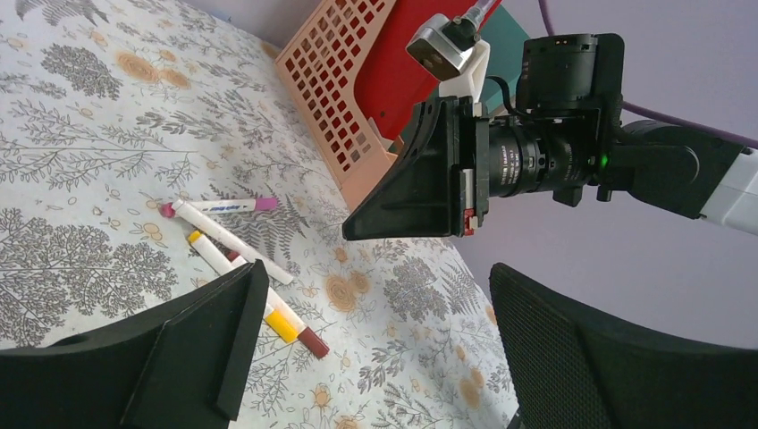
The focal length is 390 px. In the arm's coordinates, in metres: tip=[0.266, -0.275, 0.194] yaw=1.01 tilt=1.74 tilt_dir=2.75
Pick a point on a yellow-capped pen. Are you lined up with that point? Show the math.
Yellow-capped pen: at (282, 328)
Spot straight below the gripper: (162, 426)
Offset right in the picture: about 0.057 m
Offset up in the picture: about 0.097 m
Picture right, in the arm's axes = (cos(yaw), sin(yaw)) = (cos(1.01), sin(1.01)) = (0.532, 0.847)
Picture up, in the arm's axes = (-sin(yaw), cos(yaw)) = (-0.847, 0.532)
Move = offset right * picture right + offset up * picture up = 0.057 * (0.532, 0.847) + 0.097 * (-0.847, 0.532) = (-0.052, 0.100) m
Target = tip + move = (0.266, -0.275) + (-0.052, 0.100) = (0.214, -0.175) m
Distance to move = sqrt((-0.052)^2 + 0.100^2) = 0.113 m
Lined up (within 0.02 m)? 0.113 >= 0.02, so no
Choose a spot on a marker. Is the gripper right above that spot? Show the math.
Marker: at (185, 210)
Spot straight below the gripper: (162, 426)
Offset right in the picture: about -0.060 m (measured parallel to the ground, though from here the point appears right of the landing spot)
Offset up in the picture: about 0.151 m
Picture right, in the arm's axes = (cos(yaw), sin(yaw)) = (cos(1.01), sin(1.01)) = (0.532, 0.847)
Picture up, in the arm's axes = (-sin(yaw), cos(yaw)) = (-0.847, 0.532)
Move = offset right * picture right + offset up * picture up = -0.060 * (0.532, 0.847) + 0.151 * (-0.847, 0.532) = (-0.160, 0.030) m
Target = tip + move = (0.266, -0.275) + (-0.160, 0.030) = (0.106, -0.245) m
Distance to move = sqrt((-0.160)^2 + 0.030^2) = 0.163 m
Lined up (within 0.02 m)? 0.163 >= 0.02, so no
